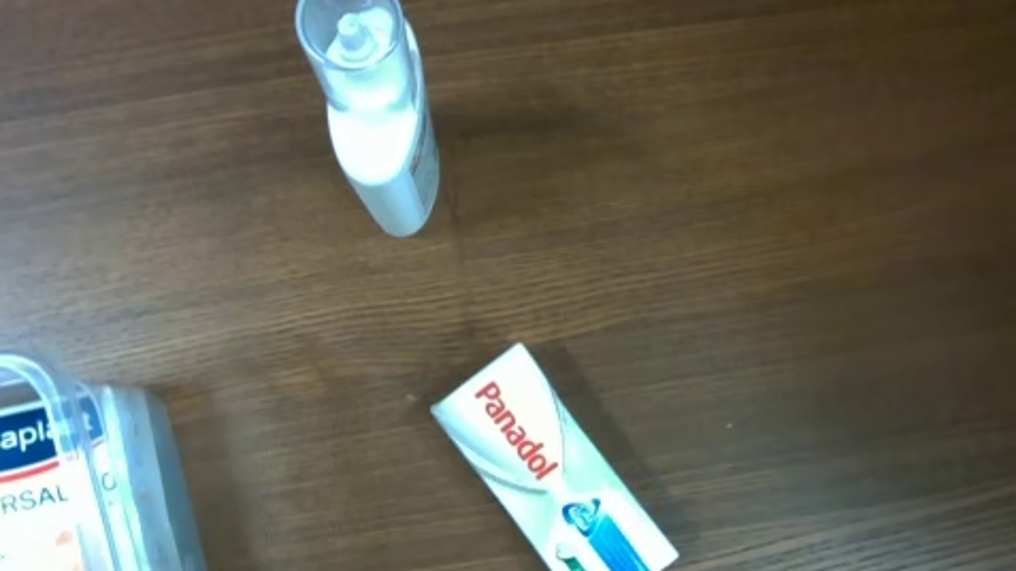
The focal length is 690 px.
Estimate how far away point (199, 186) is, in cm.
32.4
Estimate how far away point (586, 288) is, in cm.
33.5
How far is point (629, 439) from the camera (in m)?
0.334
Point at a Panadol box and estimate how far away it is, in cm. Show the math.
Pixel: (554, 482)
Endpoints: (510, 516), (599, 450)
Size in pixels = √((599 − 510)² + (516 − 450)²) = 111 px
Actual size ≈ 4.8 cm
Distance from the camera = focal length × actual size / size in pixels = 690 × 4.8 / 111 = 29.8 cm
